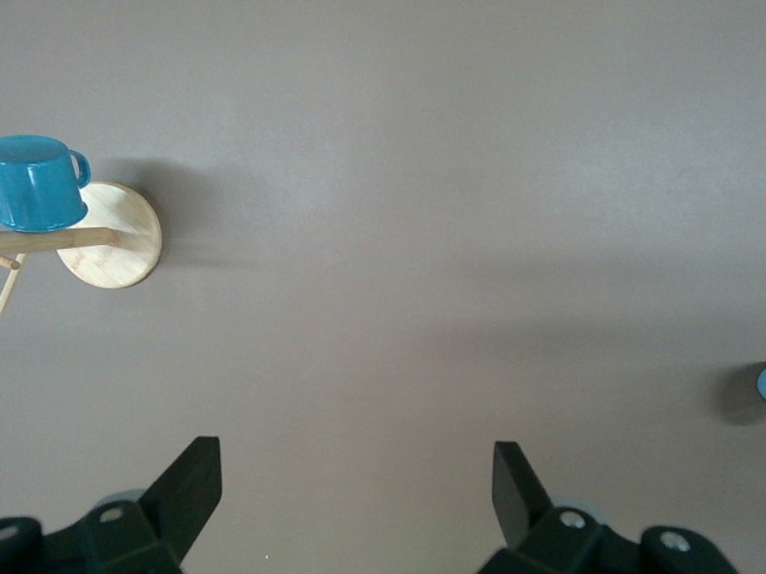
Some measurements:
left/right distance from the fingertips to the blue cup at [41, 200]
[centimetres] Number only. Use signs: + is right.
Answer: -30.8
What is the forward (approach-axis) distance from the jaw tips to the blue cup at [41, 200]? [centimetres] Number only.
Answer: 27.0
